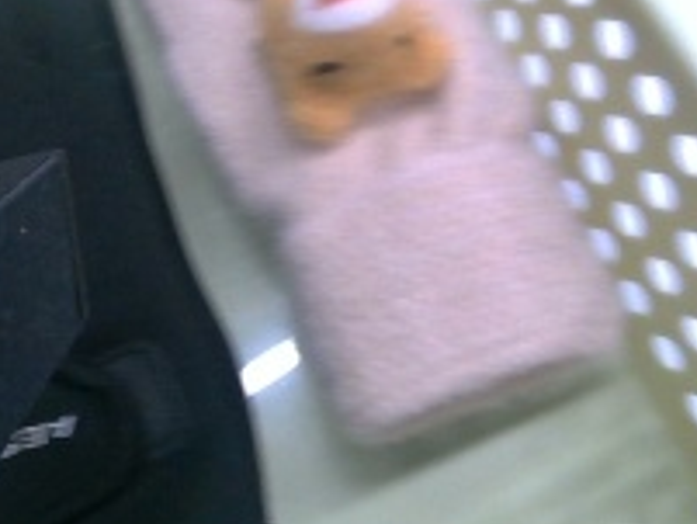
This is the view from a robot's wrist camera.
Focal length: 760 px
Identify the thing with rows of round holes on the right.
It looks like the side of a plastic basket or bin.

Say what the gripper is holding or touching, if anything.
The gripper doesn't appear to be holding or touching anything in view.

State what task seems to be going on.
Probably handling a soft pink item

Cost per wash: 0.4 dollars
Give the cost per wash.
0.4 dollars

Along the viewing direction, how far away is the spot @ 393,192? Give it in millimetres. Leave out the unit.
172

